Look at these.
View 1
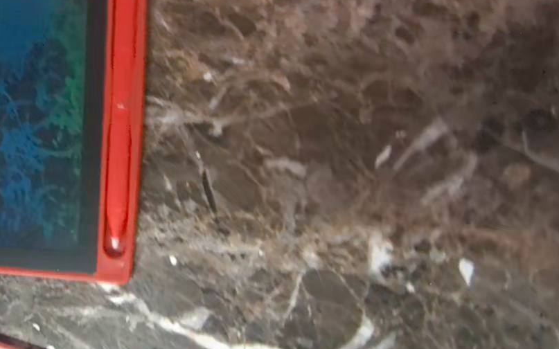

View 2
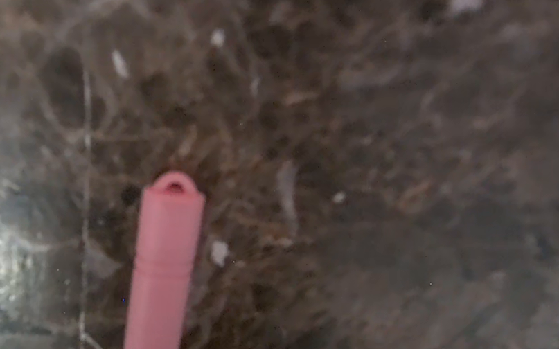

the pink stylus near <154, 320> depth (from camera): 71 mm
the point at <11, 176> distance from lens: 61 mm
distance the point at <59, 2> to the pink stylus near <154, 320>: 46 mm
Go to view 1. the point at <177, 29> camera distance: 194 mm
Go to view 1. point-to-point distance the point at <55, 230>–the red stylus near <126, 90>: 62 mm
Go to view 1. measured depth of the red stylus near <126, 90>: 187 mm
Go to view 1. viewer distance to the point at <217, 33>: 195 mm
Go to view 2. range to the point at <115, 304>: 72 mm
